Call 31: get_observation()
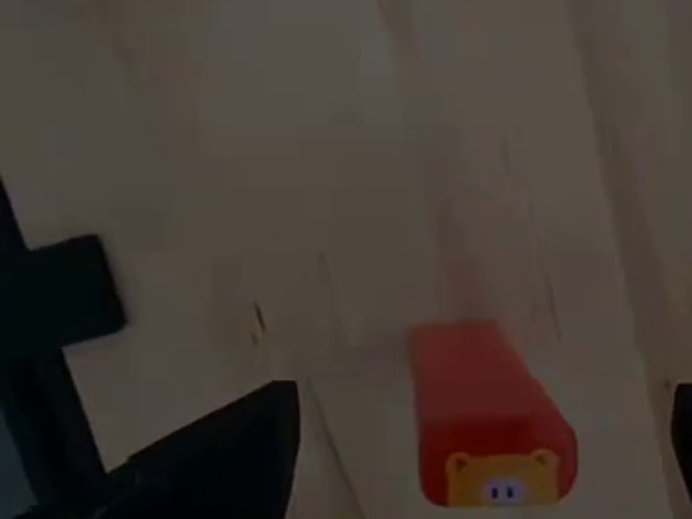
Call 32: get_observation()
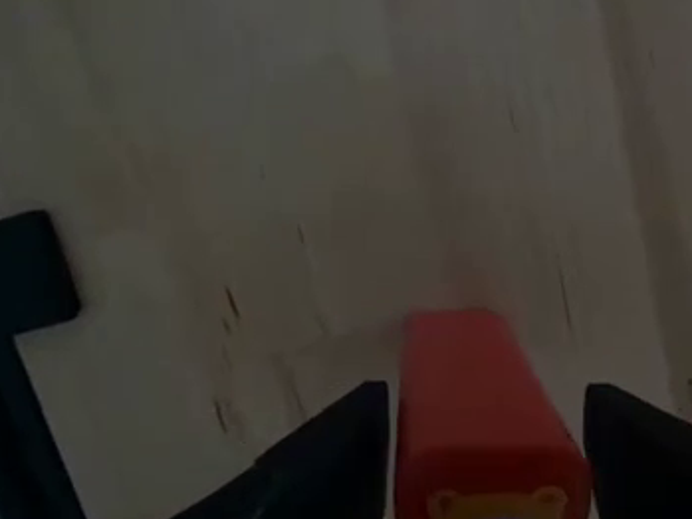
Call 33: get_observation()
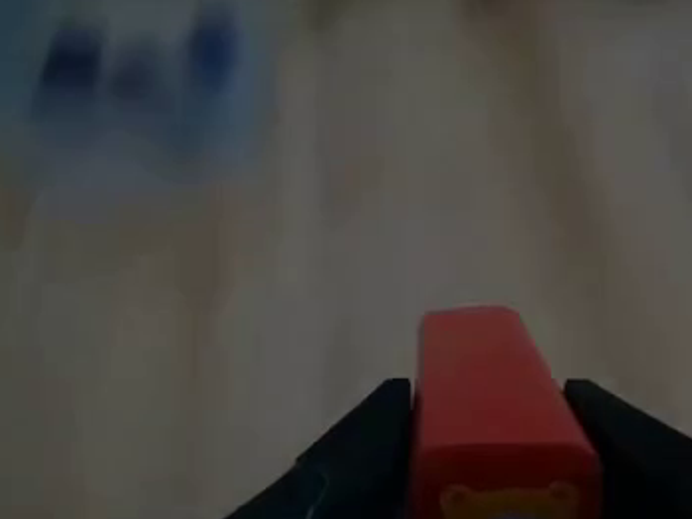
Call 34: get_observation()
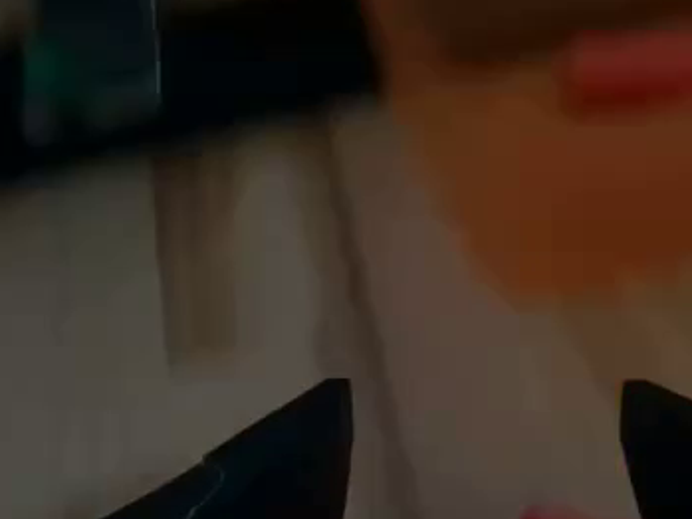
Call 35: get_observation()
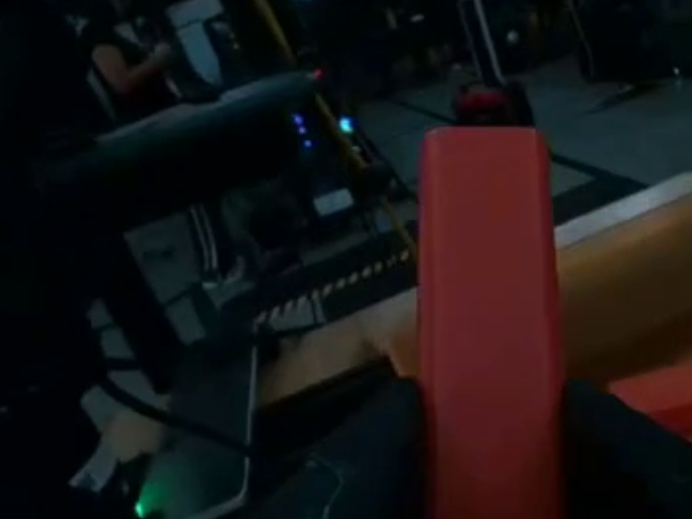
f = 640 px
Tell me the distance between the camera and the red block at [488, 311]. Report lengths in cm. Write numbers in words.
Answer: Ten centimetres.
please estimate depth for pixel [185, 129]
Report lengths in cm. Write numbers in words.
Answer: Fifty-five centimetres.
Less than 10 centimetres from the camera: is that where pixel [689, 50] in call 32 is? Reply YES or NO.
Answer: NO.
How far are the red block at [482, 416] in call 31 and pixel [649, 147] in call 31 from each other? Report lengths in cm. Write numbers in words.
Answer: Ten centimetres.
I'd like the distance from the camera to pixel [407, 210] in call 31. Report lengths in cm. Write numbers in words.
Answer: Seventeen centimetres.
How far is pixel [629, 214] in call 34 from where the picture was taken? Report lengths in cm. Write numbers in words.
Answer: Seventeen centimetres.
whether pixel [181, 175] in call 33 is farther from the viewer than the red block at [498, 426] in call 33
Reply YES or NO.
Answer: YES.
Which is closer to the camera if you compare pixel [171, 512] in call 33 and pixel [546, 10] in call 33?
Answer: Pixel [171, 512] in call 33.
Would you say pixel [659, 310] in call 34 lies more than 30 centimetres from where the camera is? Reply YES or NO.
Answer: NO.
